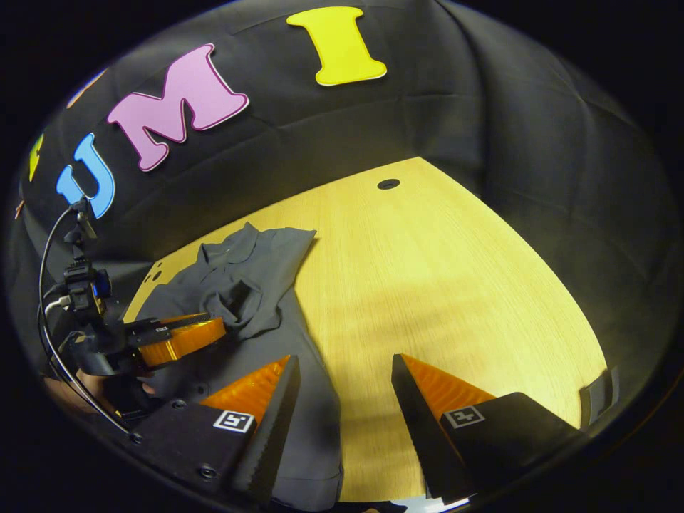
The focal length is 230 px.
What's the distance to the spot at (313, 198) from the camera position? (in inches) 23.1
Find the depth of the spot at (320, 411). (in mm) 186
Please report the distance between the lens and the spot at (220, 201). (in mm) 590
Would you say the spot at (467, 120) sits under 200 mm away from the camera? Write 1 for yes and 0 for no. 0
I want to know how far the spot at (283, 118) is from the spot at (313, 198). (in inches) 10.0
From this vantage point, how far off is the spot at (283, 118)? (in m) 0.427
